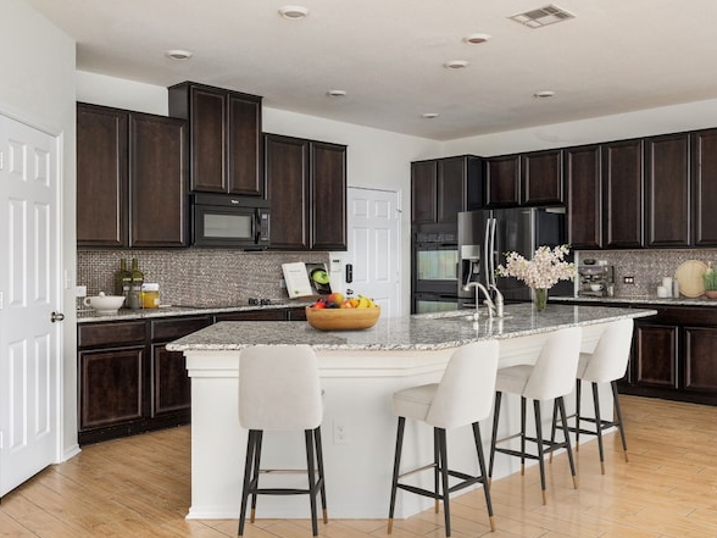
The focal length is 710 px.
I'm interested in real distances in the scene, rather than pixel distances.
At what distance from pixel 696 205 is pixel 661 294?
911mm

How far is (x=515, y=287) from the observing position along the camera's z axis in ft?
24.7

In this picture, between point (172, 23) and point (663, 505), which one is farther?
point (172, 23)

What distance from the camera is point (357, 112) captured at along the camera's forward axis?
7.09 m

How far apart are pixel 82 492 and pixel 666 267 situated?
5.60 meters

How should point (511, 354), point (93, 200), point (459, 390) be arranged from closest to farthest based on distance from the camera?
point (459, 390)
point (511, 354)
point (93, 200)

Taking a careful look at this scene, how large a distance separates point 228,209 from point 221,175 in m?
0.29

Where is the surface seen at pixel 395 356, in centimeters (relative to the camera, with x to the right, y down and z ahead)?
(18, 43, 350)

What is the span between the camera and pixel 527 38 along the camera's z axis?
15.4ft

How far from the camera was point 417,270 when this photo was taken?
8.32 m

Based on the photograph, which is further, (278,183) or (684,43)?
(278,183)

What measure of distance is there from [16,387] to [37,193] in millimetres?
1138

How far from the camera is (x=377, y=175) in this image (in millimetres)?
7985

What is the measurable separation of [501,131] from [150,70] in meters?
4.22

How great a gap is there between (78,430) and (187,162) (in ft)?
7.17

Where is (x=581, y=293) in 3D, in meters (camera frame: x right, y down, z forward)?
(2.34, 0.26, 7.41)

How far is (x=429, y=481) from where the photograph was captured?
3.62 meters

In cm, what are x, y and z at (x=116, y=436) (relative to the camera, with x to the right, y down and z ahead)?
(-171, 118, 502)

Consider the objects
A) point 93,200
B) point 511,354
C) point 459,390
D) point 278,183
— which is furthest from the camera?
point 278,183

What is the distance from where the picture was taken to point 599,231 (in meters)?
7.02

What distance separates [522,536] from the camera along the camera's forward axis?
3.26 metres

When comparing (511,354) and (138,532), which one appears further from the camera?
(511,354)

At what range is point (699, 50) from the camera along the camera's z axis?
4998 mm
